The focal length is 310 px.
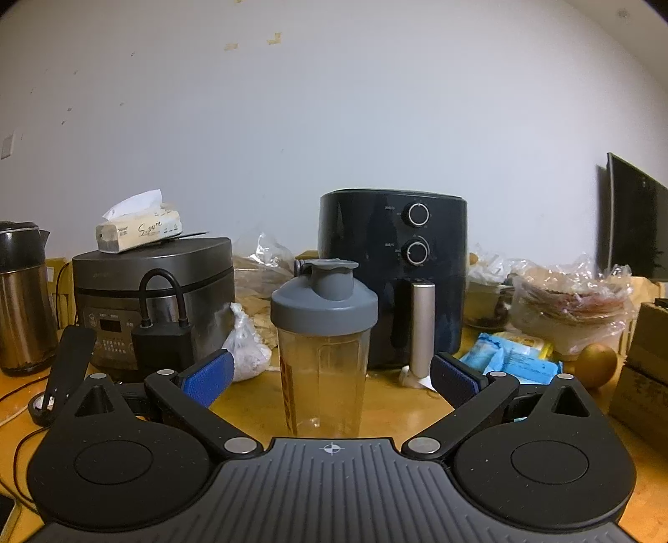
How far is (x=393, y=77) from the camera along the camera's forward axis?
81.1 centimetres

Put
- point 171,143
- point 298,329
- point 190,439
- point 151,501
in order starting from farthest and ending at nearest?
point 171,143 > point 298,329 > point 190,439 > point 151,501

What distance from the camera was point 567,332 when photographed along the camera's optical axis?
42.7 centimetres

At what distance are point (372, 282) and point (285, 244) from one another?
0.47 metres

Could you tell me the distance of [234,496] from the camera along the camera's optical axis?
46 millimetres

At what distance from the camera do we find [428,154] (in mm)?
875

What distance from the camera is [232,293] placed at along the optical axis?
55.1cm

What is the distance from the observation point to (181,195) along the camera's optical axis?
32.33 inches

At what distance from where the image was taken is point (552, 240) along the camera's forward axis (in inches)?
38.81

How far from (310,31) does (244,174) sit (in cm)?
52.9

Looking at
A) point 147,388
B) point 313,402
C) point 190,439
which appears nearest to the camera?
point 190,439

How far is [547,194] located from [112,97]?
1612 mm

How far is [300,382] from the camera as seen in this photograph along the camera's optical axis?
0.26 metres

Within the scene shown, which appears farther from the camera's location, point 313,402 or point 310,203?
point 310,203

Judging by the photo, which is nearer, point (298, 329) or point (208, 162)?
point (298, 329)

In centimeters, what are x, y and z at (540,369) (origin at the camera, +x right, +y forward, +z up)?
(32.5, 39.0, -13.6)

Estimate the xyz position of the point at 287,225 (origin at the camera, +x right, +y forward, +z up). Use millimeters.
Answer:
(-125, 875, 162)

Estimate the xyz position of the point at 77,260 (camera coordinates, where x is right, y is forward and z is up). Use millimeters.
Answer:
(-370, 341, 31)

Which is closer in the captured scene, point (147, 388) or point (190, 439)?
point (190, 439)

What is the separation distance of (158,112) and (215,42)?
0.29 m

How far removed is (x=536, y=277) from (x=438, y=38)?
88.9cm

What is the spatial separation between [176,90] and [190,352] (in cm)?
86.7

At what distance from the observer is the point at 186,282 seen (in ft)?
1.24
